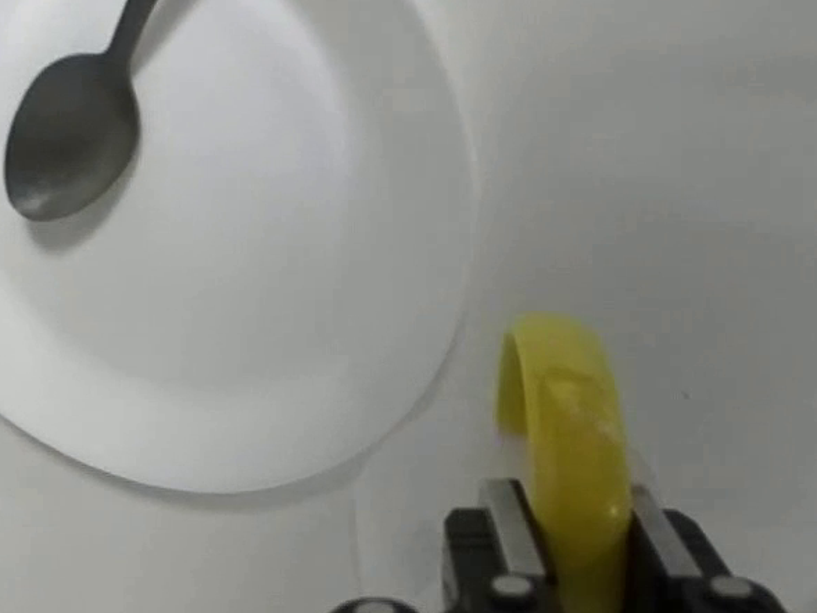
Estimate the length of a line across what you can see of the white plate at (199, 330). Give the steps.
True size ≈ 13.8 cm
Edge pixels: (149, 28), (149, 483)
Apparent size = 483 - 28 = 455 px
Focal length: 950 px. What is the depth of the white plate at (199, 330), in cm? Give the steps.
Distance from the camera = focal length · true size / apparent size = 950 · 13.8 / 455 = 28.8 cm
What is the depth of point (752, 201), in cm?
24.2
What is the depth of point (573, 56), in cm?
23.4
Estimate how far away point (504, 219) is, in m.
0.26
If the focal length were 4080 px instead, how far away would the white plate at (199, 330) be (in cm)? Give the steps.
Distance from the camera = focal length · true size / apparent size = 4080 · 13.8 / 455 = 123.7 cm
